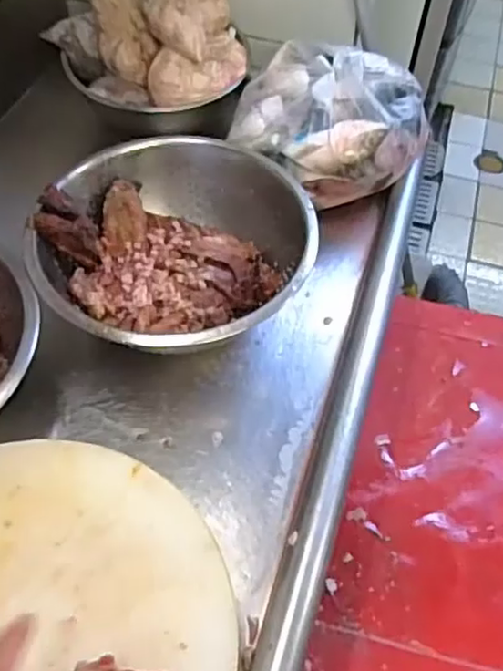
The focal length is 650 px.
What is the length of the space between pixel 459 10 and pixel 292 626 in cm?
199.6

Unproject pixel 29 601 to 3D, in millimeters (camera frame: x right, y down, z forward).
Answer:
(-193, 231, 580)

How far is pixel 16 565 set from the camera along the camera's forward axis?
59.5 cm

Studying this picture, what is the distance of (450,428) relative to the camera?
1080mm

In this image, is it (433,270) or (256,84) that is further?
(433,270)

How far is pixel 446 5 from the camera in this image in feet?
3.99

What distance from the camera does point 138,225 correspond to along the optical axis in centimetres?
81.8

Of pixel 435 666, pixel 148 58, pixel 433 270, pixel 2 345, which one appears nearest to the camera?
pixel 2 345

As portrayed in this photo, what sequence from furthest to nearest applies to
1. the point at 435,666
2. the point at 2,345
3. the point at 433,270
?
the point at 433,270 > the point at 435,666 > the point at 2,345

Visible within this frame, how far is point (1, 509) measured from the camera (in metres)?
0.62

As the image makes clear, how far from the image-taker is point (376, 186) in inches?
36.56

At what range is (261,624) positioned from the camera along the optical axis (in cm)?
63.4

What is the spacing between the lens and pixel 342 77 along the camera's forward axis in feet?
3.00

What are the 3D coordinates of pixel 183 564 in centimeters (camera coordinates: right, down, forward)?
(-6.0, 20.4, 58.6)

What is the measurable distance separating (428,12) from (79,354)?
927mm

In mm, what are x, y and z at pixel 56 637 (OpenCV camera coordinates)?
(-163, 253, 558)

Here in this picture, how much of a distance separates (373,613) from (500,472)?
0.31m

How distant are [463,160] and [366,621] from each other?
6.595 feet

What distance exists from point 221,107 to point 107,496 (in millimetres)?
695

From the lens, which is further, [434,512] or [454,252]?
[454,252]

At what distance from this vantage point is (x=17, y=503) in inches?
24.44

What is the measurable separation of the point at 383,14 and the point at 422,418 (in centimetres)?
75.1
